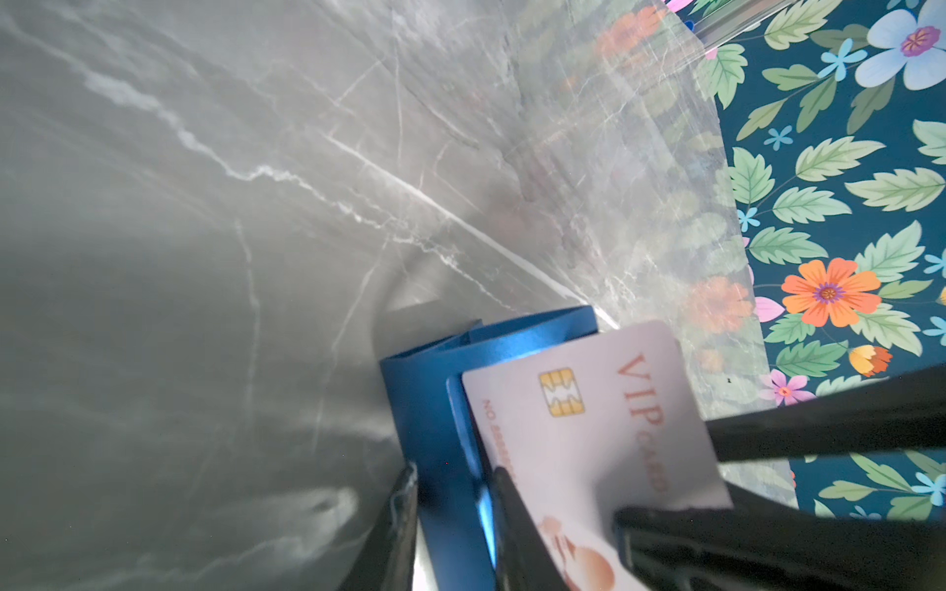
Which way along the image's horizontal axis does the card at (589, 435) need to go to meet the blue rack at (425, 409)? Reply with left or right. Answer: left
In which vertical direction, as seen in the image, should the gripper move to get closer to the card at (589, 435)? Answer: up
